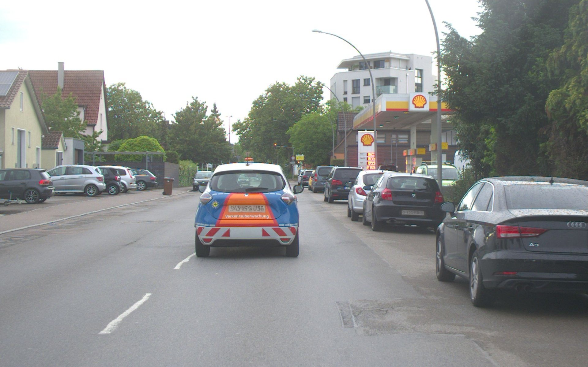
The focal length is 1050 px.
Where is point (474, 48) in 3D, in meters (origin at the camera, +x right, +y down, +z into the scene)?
(4.47, -3.21, 25.75)

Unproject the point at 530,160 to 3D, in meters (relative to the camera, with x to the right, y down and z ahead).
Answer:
(6.04, -0.50, 26.53)

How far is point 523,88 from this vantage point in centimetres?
2372

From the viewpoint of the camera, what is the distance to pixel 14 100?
5263 centimetres

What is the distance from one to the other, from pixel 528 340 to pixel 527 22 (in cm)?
1708

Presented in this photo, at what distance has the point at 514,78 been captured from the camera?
23978mm

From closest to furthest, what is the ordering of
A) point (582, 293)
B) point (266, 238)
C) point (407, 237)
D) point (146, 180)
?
point (582, 293) < point (266, 238) < point (407, 237) < point (146, 180)

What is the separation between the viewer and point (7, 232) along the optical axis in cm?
2508

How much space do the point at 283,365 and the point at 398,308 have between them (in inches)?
137

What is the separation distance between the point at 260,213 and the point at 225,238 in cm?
67

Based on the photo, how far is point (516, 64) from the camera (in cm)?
2407

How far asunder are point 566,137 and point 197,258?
9368mm

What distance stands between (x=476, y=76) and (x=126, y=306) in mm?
16212

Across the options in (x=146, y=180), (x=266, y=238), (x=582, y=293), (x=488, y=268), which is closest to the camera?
(x=582, y=293)

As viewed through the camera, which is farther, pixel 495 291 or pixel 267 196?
pixel 267 196

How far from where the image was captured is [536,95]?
23.7 meters

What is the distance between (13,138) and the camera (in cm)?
5260

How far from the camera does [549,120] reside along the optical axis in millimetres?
24226

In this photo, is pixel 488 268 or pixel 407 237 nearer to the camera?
pixel 488 268

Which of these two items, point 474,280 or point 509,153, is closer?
point 474,280

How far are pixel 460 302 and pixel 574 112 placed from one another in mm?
11240

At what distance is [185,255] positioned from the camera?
1742cm

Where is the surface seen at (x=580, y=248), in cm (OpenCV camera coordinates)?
(284, 68, 1036)
